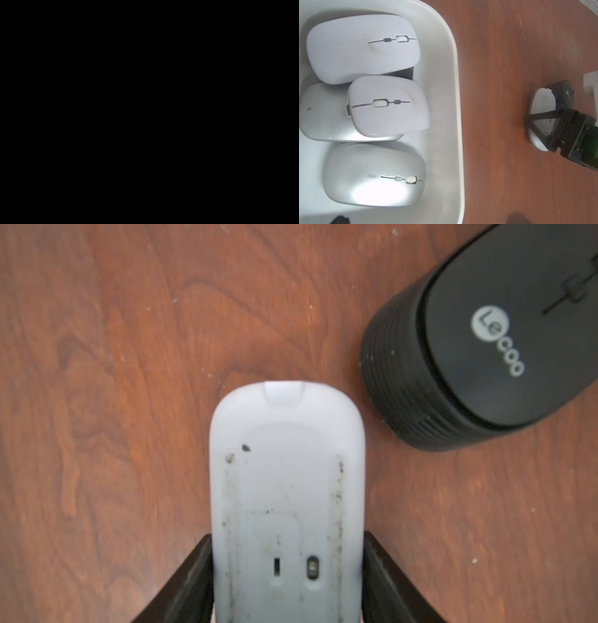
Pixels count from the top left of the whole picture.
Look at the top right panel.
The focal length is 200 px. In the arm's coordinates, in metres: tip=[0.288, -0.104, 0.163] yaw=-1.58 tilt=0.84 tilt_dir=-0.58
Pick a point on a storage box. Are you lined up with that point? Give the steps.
Storage box: at (454, 95)
Going straight down, the gripper lands at: (366, 184)
Offset right in the picture ≈ 0.079 m
Offset up in the picture ≈ 0.087 m
Picture right, in the arm's axes = (cos(yaw), sin(yaw)) = (cos(-1.58), sin(-1.58)) = (-0.009, -1.000)
Picture up, in the arm's axes = (-sin(yaw), cos(yaw)) = (1.000, -0.009)
Move = offset right · picture right + offset up · picture up = 0.079 · (-0.009, -1.000) + 0.087 · (1.000, -0.009) = (0.086, -0.080) m
Target = tip + move = (0.288, -0.104) + (0.086, -0.080) = (0.374, -0.184) m
Length of the move = √(0.086² + (-0.080)²) = 0.117 m
Lined up (within 0.02 m)? 0.117 ≥ 0.02, so no
